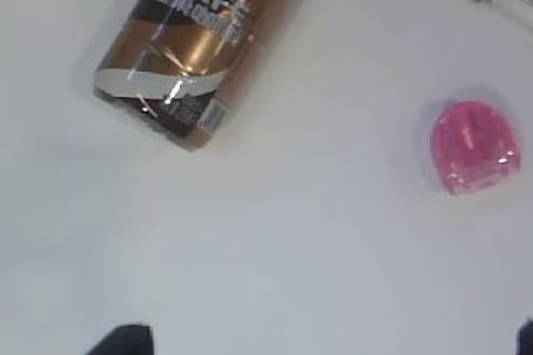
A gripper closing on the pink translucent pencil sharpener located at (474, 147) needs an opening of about 1.4 inches.
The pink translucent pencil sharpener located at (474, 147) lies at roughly 14.1 inches from the camera.
